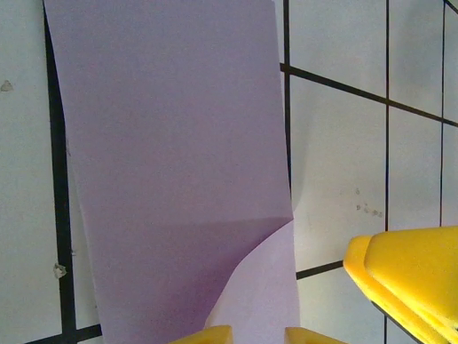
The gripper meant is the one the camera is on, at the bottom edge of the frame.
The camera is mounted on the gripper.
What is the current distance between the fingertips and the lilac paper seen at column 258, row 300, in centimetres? 7 cm
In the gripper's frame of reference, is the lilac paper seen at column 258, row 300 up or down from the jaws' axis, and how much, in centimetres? down by 3 cm
